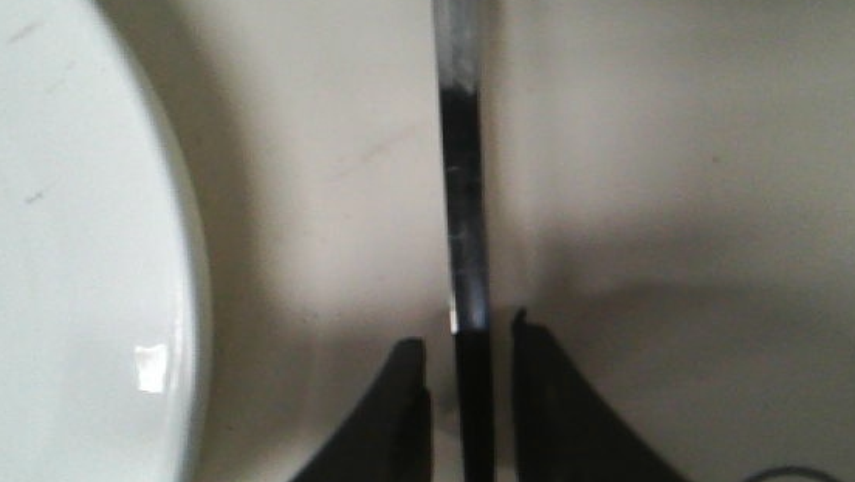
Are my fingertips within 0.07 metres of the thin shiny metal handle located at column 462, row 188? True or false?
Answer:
True.
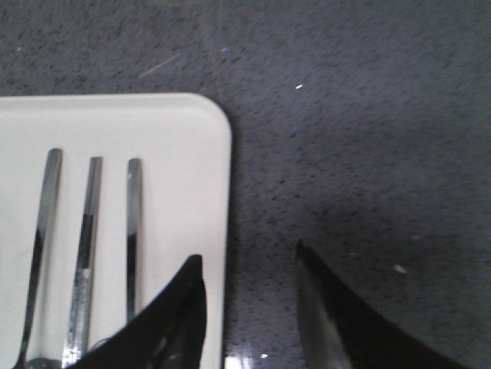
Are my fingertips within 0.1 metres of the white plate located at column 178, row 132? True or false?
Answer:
False.
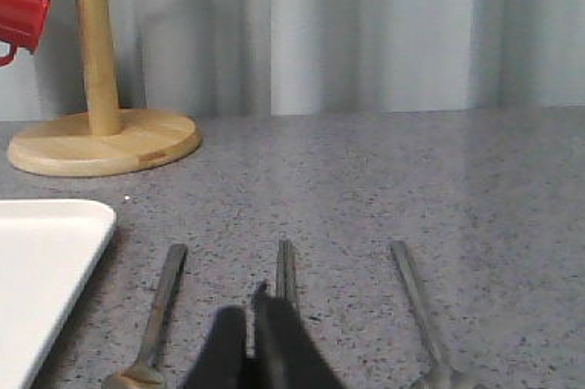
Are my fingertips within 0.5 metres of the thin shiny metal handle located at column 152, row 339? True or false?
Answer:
True.
